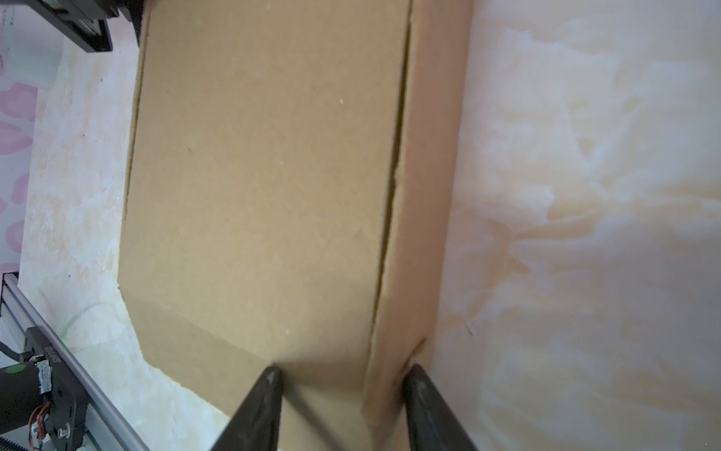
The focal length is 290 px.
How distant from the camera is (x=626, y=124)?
92 mm

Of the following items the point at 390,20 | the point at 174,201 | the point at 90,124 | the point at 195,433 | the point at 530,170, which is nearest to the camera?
the point at 390,20

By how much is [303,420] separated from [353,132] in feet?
0.288

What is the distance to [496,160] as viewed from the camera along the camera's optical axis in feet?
0.353

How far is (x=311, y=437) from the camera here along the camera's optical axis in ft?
0.320

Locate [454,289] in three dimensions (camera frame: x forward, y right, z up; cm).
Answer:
(11.4, 3.5, -2.3)

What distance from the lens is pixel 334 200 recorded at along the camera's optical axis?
87 millimetres

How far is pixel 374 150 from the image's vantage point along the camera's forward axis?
8.1cm

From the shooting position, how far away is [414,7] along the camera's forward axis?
3.00 inches

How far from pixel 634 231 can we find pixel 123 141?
35.9 cm

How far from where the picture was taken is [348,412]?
0.086 metres

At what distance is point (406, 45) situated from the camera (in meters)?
0.077

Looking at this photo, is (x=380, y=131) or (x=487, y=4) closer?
(x=380, y=131)

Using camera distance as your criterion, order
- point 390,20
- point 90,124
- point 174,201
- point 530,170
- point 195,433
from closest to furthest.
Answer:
point 390,20 < point 530,170 < point 174,201 < point 195,433 < point 90,124

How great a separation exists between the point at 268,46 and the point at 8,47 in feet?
1.629

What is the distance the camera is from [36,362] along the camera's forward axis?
1.012 ft

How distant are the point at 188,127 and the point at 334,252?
90 millimetres

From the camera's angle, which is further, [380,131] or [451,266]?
[451,266]

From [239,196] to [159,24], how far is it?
10.3 centimetres

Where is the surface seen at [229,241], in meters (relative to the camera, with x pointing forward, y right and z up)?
(0.109, -0.051, -0.006)

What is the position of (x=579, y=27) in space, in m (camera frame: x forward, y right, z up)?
(0.097, 0.070, 0.060)

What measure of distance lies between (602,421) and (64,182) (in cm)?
52.4

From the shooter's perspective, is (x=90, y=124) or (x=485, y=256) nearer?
(x=485, y=256)
